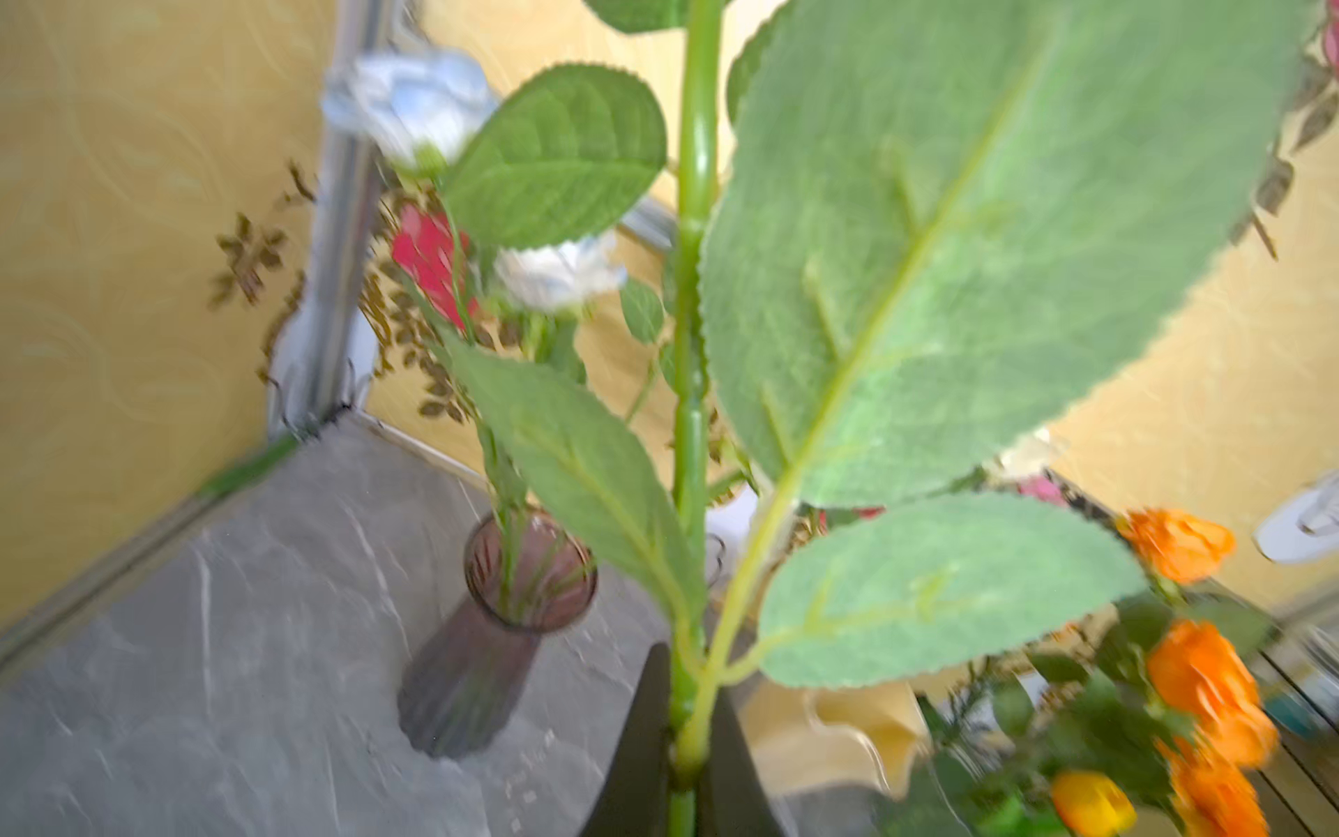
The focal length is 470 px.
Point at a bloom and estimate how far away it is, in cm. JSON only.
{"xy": [1183, 545], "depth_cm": 39.4}
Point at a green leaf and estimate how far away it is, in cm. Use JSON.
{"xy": [978, 207], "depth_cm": 4.7}
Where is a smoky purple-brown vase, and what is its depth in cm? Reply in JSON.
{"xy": [467, 672], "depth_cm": 35.6}
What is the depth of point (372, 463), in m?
0.566
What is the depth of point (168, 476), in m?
0.441
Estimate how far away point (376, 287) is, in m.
0.529
